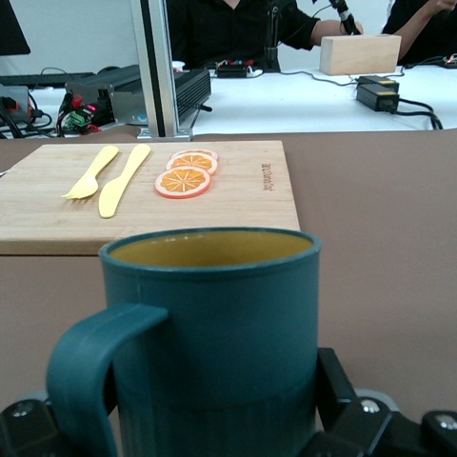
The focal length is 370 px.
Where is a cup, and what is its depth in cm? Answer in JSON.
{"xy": [205, 330], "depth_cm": 9.9}
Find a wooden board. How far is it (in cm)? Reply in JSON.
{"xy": [21, 214], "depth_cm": 33.7}
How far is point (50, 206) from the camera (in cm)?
35.0
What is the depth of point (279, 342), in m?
0.107
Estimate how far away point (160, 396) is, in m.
0.104
